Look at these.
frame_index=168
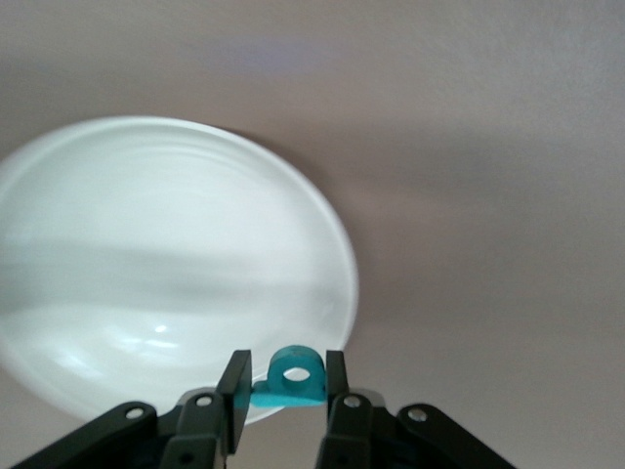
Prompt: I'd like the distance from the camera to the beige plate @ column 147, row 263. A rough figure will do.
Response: About 215 mm.

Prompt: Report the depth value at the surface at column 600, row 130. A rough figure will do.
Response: About 213 mm.

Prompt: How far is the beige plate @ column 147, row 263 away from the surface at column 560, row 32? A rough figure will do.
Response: About 252 mm.

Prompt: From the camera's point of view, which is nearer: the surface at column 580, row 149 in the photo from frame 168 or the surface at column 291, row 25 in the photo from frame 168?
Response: The surface at column 291, row 25 in the photo from frame 168.

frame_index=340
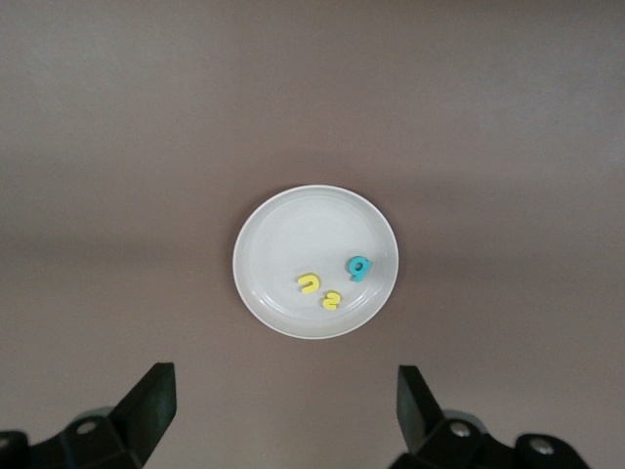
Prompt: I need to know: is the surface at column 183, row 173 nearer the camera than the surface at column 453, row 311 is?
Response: Yes.

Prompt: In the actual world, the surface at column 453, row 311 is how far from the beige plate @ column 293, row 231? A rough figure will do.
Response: About 244 mm.

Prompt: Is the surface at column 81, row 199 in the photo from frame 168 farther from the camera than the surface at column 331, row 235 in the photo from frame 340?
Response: No.

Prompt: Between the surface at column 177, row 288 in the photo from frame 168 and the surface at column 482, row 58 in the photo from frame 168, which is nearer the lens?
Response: The surface at column 482, row 58 in the photo from frame 168.

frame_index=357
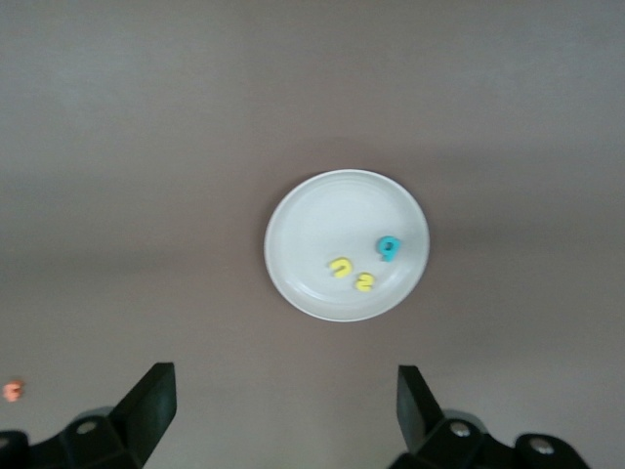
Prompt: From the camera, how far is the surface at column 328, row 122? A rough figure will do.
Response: About 435 mm.

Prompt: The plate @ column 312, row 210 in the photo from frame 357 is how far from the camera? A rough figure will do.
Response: About 464 mm.

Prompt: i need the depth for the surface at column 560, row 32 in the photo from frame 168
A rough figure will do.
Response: About 190 mm.

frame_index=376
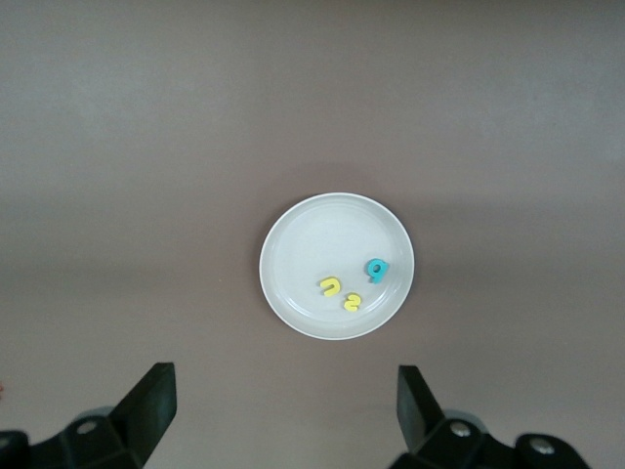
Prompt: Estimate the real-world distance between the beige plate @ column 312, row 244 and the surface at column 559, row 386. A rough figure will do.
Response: About 436 mm.

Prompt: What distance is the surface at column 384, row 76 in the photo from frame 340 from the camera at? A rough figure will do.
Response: About 414 mm.

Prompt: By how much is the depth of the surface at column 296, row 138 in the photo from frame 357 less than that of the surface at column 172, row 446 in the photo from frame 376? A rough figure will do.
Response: 126 mm.

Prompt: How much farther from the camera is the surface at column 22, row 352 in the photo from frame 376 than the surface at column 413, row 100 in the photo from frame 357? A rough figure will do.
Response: 87 mm.

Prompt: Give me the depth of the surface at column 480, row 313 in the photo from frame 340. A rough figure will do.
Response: About 512 mm.

